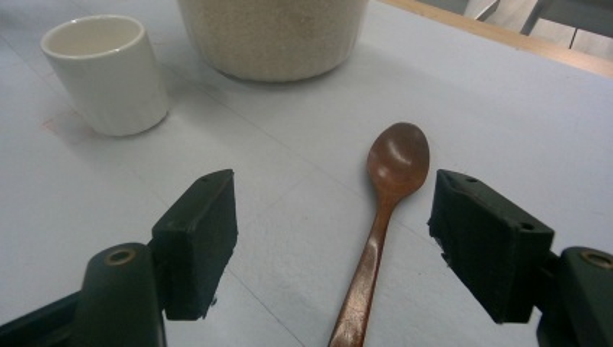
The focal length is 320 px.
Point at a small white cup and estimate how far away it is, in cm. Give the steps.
Location: (93, 64)
Opposite edges: (67, 89), (154, 59)
Apparent size = √((154 − 67)² + (89 − 59)²) = 92 px
Physical size ≈ 5.9 cm
Distance = focal length × physical size ÷ apparent size = 320 × 5.9 ÷ 92 = 20.5 cm
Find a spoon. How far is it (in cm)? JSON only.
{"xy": [399, 155], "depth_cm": 21.3}
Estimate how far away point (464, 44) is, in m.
0.360
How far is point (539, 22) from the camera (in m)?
1.821
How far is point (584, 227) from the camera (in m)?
0.202
